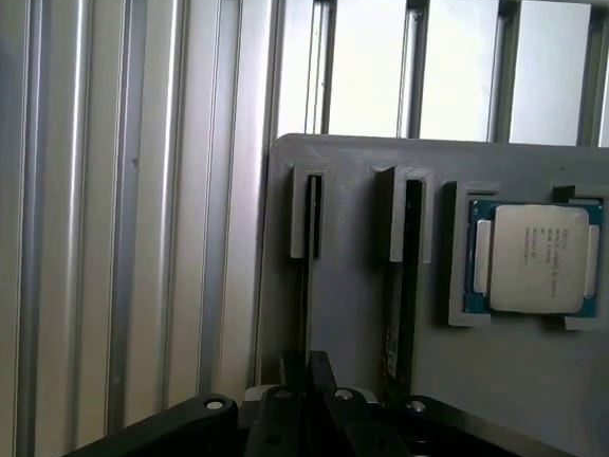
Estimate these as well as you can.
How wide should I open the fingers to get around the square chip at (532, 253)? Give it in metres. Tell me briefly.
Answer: Maybe 0.051 meters.
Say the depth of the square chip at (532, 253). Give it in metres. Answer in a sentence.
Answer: I'd estimate 0.160 meters.
